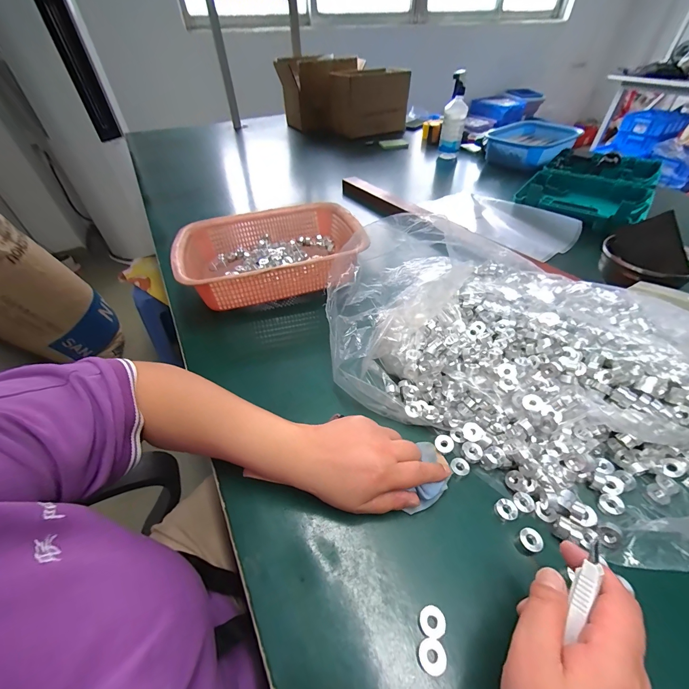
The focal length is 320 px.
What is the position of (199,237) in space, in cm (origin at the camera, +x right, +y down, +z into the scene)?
(-26.3, -19.4, 57.4)

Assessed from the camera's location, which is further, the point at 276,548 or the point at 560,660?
the point at 276,548

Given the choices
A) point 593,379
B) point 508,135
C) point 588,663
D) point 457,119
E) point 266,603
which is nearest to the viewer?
point 588,663

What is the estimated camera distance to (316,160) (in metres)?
1.11

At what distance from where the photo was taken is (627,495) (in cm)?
29.9

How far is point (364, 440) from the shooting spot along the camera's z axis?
276 millimetres

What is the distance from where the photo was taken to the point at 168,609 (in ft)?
0.74

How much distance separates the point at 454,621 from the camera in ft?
0.79

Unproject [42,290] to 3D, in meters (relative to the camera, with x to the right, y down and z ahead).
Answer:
(-1.203, -0.213, 1.256)

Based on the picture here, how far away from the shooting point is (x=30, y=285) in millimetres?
1223

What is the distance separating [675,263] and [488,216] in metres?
0.34

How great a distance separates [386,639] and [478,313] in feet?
1.26

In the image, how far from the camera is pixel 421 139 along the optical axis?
118.1 cm

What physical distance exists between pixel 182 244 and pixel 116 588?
46.0 cm

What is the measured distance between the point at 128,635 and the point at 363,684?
156 millimetres

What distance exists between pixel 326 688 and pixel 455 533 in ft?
0.48

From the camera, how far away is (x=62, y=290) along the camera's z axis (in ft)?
4.27

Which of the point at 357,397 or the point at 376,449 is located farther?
the point at 357,397

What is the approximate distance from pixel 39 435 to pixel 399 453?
0.874 ft

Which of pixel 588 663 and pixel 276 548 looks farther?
pixel 276 548

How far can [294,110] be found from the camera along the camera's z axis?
1387 mm

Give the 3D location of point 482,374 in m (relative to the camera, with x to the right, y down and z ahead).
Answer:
(0.162, 0.035, 0.371)

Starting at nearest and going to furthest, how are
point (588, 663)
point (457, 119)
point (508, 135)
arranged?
1. point (588, 663)
2. point (457, 119)
3. point (508, 135)
